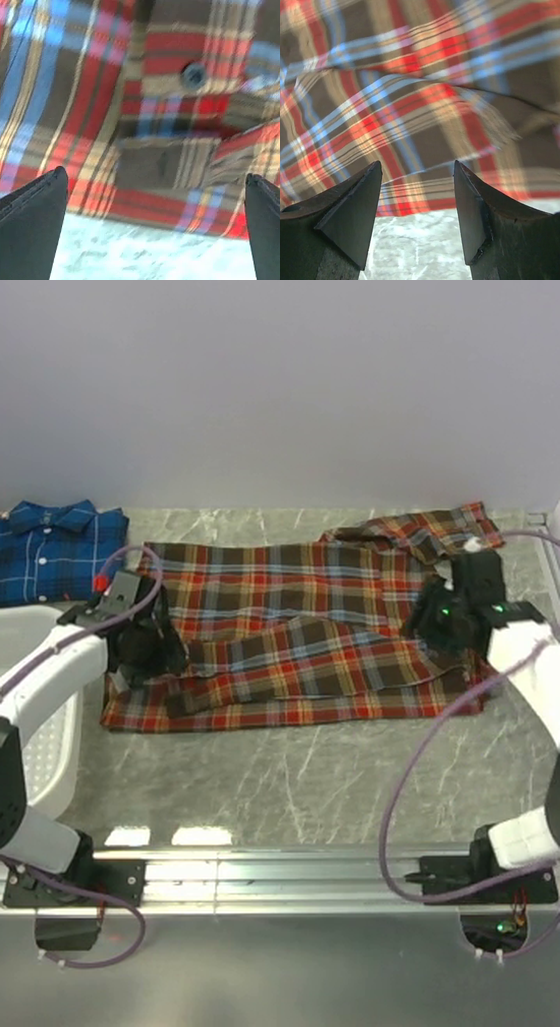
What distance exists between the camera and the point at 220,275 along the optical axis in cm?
27.8

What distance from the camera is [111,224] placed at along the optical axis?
0.24 metres

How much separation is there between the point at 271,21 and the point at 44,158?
133 mm

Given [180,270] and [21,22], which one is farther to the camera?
[180,270]

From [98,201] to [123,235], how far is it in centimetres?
3.5

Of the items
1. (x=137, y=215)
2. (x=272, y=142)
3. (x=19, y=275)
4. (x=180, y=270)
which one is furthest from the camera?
(x=180, y=270)

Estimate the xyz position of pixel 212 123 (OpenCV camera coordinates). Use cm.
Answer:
(3.8, -0.9, 20.7)

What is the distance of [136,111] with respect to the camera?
20.3 centimetres

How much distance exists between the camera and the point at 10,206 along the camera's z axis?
0.11 m

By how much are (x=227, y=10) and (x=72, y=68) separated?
0.08 m

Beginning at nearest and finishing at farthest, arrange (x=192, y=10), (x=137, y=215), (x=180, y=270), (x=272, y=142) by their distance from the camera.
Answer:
(x=192, y=10), (x=272, y=142), (x=137, y=215), (x=180, y=270)

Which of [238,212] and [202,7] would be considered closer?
[202,7]

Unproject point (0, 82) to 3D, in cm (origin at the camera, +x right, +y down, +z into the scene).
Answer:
(-6.6, -2.7, 19.3)

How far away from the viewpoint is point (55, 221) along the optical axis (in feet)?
0.46

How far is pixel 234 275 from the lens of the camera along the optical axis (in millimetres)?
280

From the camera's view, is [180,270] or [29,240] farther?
[180,270]

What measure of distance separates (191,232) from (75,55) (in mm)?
131

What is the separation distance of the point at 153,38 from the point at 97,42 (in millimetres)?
30

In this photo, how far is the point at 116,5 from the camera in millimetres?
183

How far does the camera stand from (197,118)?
0.669 feet

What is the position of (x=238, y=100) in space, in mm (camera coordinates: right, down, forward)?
(51, -20, 200)

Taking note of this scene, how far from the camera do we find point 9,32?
18.4 centimetres

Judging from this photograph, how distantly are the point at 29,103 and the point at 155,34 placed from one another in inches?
2.82
